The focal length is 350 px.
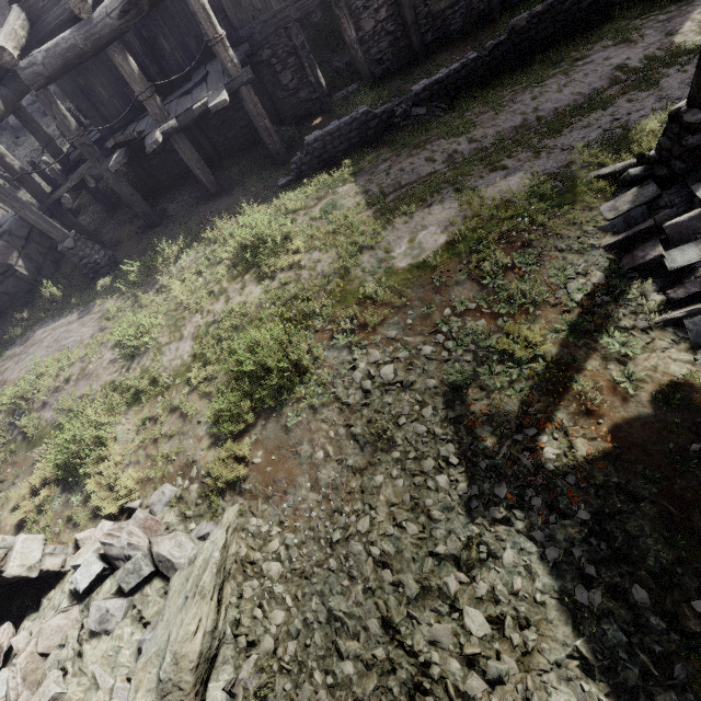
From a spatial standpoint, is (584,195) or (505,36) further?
(505,36)

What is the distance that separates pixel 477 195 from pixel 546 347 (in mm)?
3616

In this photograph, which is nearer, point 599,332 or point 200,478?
point 599,332

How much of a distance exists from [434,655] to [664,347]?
4561mm

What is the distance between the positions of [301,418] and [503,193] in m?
5.61

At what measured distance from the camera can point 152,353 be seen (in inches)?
308

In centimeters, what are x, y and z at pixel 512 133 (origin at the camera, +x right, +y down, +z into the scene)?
(335, -451, 727)

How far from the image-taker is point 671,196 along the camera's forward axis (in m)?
5.19

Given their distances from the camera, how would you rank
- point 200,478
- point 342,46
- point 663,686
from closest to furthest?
point 663,686 → point 200,478 → point 342,46

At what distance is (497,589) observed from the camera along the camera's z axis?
3.77 m

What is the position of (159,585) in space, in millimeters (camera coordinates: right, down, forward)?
(-2678, 3291, 4910)

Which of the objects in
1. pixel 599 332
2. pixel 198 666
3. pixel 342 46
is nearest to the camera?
pixel 198 666

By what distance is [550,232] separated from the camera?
19.6 ft

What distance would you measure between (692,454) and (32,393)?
40.5ft

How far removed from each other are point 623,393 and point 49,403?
1106 cm

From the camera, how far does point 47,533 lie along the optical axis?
6.21 meters

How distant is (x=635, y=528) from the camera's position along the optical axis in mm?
3688

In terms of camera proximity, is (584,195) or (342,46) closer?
(584,195)

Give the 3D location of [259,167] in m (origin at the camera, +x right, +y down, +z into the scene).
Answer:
(-2.89, -5.79, 11.06)

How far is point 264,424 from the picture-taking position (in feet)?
19.6

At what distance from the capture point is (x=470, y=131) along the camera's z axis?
8031 mm

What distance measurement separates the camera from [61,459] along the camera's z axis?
21.3 feet

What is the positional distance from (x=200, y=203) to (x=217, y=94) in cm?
323
